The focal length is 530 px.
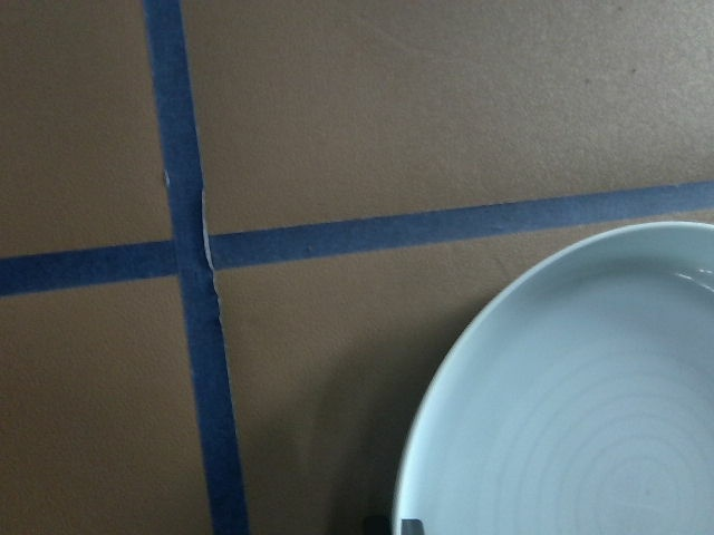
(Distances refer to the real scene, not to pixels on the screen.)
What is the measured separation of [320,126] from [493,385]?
0.097 metres

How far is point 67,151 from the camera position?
5.78 inches

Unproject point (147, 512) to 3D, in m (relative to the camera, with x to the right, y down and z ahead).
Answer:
(-0.060, 0.068, 0.151)

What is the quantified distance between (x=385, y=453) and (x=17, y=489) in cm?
10.5

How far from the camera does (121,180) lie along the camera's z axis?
0.491ft

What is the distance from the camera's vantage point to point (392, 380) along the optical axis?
0.166 meters

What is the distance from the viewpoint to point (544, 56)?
17.7 centimetres

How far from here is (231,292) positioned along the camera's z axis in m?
0.156

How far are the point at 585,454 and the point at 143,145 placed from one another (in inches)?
6.59

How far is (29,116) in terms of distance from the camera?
5.70 inches

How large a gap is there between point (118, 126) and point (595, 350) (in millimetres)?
162

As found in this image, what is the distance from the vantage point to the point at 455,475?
0.529ft

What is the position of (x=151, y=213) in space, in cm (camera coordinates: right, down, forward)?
(-5.9, -1.9, 15.1)

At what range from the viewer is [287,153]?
160 millimetres

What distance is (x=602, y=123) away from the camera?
18.2cm

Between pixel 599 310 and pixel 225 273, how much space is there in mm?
120

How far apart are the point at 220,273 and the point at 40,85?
0.234 ft

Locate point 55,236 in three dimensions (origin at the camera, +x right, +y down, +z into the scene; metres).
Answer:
(-0.084, -0.011, 0.146)
